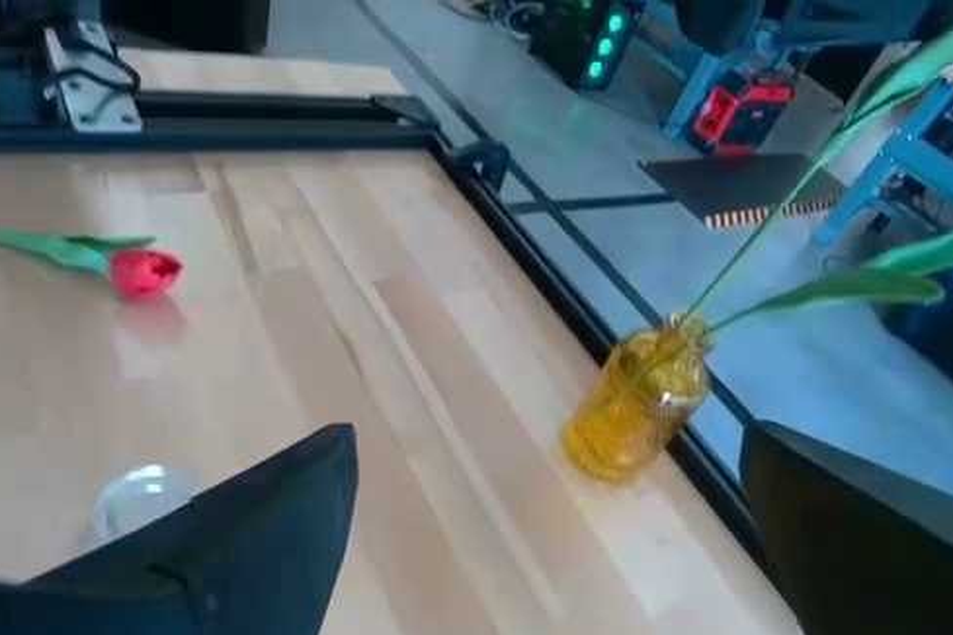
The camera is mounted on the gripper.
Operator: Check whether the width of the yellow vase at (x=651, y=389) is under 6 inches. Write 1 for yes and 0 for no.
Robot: 1
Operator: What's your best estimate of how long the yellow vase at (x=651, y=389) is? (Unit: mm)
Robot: approx. 130 millimetres
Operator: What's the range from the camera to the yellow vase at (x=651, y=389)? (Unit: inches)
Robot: approx. 15.3 inches
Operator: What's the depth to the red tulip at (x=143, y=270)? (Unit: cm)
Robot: approx. 40.9 centimetres
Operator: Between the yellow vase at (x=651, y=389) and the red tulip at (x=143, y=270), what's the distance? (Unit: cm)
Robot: approx. 33.4 centimetres
